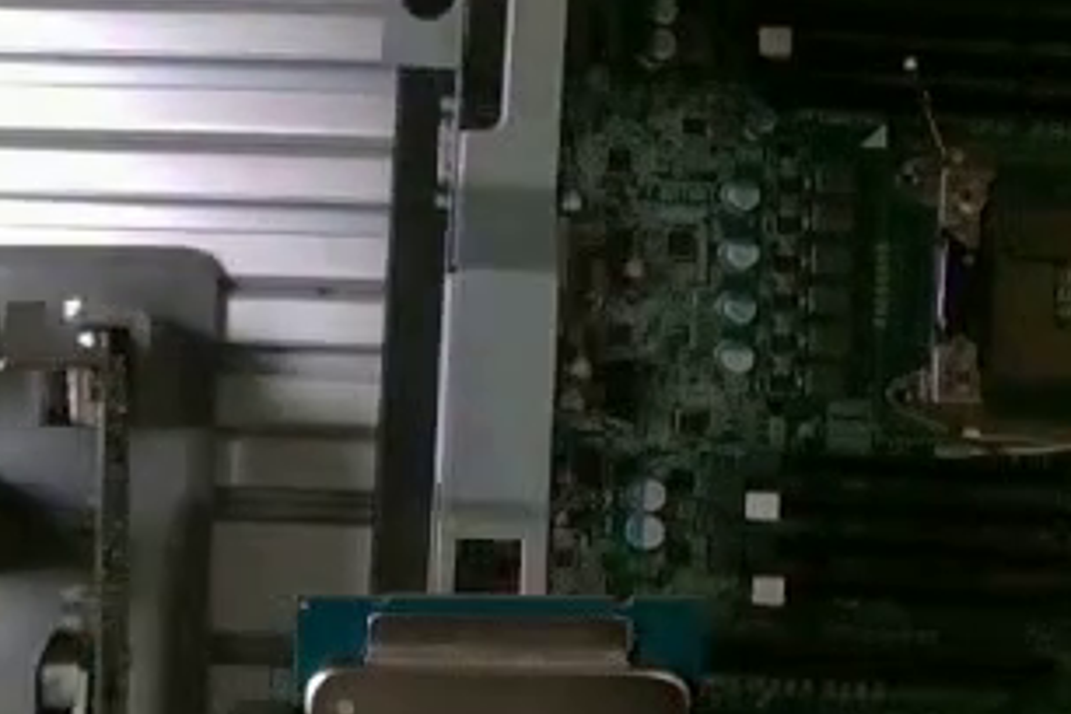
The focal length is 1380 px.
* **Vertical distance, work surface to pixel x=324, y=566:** 0.00 m
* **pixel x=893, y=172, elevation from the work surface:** 0.02 m
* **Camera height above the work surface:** 0.38 m
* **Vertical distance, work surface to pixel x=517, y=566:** 0.17 m
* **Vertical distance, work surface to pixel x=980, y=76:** 0.02 m
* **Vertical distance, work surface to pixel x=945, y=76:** 0.02 m
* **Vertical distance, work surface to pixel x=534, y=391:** 0.17 m
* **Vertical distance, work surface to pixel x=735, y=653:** 0.02 m
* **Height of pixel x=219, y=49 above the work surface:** 0.00 m
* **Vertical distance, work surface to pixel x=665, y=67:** 0.02 m
